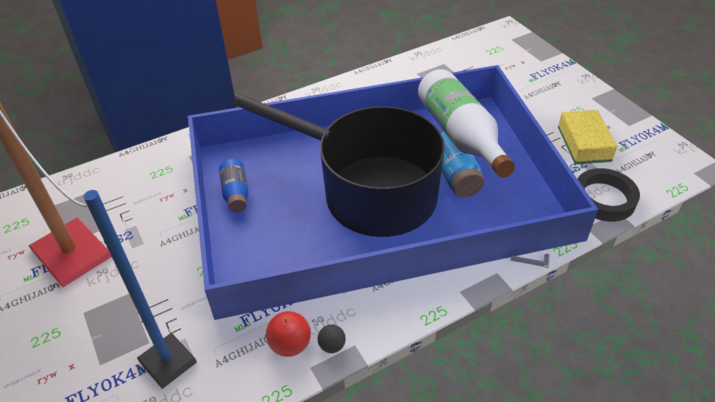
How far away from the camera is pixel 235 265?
101.8 centimetres

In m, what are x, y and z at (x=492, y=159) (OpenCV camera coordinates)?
(0.203, -0.063, 0.965)

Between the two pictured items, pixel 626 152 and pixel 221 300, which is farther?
pixel 626 152

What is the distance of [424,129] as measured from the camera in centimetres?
109.3

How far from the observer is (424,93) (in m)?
1.158

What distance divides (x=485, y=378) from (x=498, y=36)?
83.7cm

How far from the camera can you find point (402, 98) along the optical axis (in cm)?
124.9

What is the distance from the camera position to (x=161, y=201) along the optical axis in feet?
3.685

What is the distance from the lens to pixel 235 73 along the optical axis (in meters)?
2.558

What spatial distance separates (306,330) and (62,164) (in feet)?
5.430

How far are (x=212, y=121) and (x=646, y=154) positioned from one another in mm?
799

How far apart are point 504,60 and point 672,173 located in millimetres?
434

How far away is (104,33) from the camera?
1.605 meters

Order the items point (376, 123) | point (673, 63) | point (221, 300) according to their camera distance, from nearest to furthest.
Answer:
point (221, 300) < point (376, 123) < point (673, 63)

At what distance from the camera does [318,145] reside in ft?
3.975

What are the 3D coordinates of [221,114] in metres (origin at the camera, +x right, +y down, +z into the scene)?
(-0.248, -0.158, 1.174)

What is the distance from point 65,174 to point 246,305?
19.01 inches

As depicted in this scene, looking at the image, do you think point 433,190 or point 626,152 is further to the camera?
point 626,152

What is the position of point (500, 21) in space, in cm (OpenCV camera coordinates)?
(33.6, -42.2, 150.7)

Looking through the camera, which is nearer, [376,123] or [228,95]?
[376,123]

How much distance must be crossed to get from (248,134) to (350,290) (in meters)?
0.407

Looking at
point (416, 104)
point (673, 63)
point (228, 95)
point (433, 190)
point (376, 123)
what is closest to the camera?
point (433, 190)

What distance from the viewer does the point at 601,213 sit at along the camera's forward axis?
105.9 centimetres
